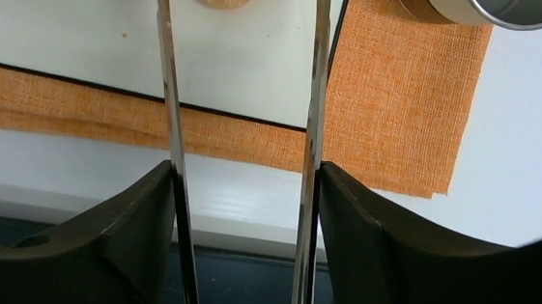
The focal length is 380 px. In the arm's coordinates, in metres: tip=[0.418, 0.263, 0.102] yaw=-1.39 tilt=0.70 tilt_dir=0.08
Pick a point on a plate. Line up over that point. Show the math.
Plate: pixel (63, 7)
Where the gripper would land: (235, 121)
Error right in the image ~ -0.102 m
Error up in the image ~ 0.071 m
Image right, in the arm's axes = (cos(yaw), sin(yaw)) = (cos(-1.39), sin(-1.39)) = (0.180, -0.984)
Image up, in the arm's axes = (-sin(yaw), cos(yaw)) = (0.984, 0.180)
Move = error right * image right + error up * image up = -0.102 * (0.180, -0.984) + 0.071 * (0.984, 0.180) = (0.052, 0.113) m
Target = tip + move = (0.418, 0.263) + (0.052, 0.113) = (0.470, 0.376) m
Distance to move = sqrt(0.052**2 + 0.113**2) = 0.124 m
Lined up before moving (within 0.02 m)? 0.124 >= 0.02, so no
